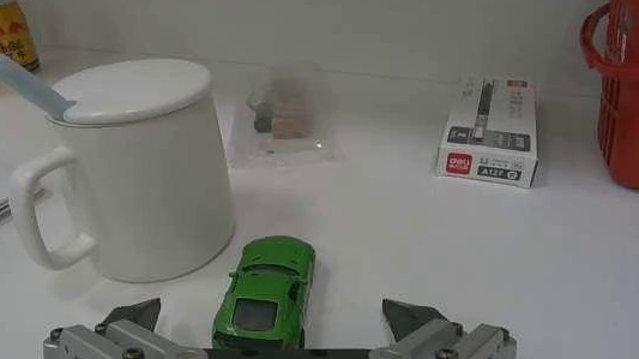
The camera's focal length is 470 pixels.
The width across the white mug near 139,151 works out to 105 millimeters.
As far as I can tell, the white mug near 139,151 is 212 millimeters from the camera.
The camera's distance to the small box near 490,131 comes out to 317 millimeters.
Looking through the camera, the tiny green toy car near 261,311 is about 197 millimeters away.
